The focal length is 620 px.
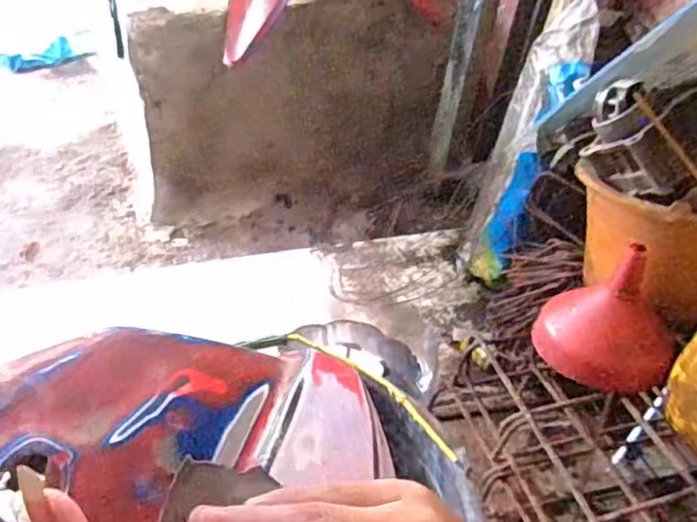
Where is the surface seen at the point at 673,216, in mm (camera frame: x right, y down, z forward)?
(331, -44, 694)

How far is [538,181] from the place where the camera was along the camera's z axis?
3.358 feet

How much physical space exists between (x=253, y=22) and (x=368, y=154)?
36.9 cm

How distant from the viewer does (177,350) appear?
28.1 cm

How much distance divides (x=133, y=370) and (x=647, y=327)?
2.021ft

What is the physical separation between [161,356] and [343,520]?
0.343 feet

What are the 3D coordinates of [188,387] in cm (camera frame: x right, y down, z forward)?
(-7.3, 5.7, 27.4)

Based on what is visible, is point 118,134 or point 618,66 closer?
point 618,66

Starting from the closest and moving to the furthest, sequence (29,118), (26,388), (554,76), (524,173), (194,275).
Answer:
(26,388) → (554,76) → (524,173) → (194,275) → (29,118)

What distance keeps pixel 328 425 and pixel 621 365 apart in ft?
1.604

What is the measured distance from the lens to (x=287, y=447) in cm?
30.0

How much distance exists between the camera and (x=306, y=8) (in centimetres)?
125.4

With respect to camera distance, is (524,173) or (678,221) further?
(524,173)

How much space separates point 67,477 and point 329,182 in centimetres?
119.8

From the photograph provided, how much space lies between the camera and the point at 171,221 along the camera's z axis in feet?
4.453

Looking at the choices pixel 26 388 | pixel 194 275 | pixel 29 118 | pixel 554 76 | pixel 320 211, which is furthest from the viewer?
pixel 29 118

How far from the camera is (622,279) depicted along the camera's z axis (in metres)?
0.718

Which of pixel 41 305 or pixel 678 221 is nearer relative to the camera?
pixel 678 221

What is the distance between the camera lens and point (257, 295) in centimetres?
114.1

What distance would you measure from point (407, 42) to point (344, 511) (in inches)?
47.45

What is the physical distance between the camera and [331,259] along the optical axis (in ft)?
3.904

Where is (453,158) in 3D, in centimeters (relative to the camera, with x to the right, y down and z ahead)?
(20.4, -20.5, 130.3)

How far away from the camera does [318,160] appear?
1.367 m
